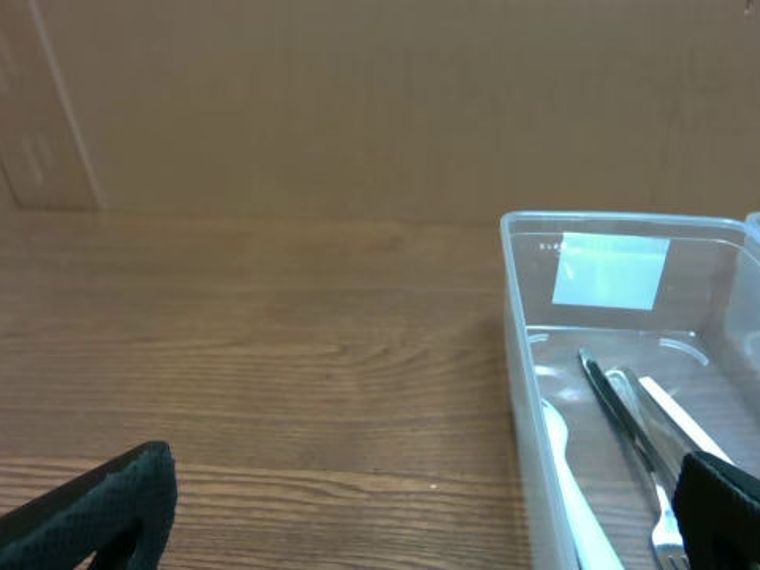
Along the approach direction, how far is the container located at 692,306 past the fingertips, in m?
0.293 m
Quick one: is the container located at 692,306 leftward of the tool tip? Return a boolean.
False
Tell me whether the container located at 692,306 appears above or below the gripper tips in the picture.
Above
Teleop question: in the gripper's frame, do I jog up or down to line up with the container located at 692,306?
Down
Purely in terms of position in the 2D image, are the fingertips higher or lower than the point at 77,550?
Higher
